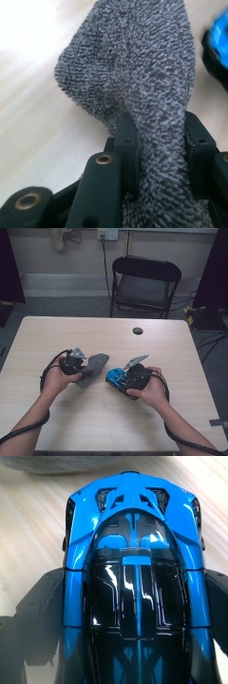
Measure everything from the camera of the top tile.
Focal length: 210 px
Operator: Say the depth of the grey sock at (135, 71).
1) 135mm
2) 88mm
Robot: 2)
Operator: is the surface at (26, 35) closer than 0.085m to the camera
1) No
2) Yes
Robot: 1)
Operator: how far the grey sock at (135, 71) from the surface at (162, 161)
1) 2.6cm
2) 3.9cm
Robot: 2)
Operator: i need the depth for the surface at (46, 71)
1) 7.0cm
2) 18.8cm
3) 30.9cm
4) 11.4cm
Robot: 2)
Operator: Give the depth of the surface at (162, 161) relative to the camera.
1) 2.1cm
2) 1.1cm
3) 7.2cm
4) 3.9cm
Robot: 3)
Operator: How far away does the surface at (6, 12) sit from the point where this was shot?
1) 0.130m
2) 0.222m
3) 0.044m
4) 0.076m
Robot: 2)
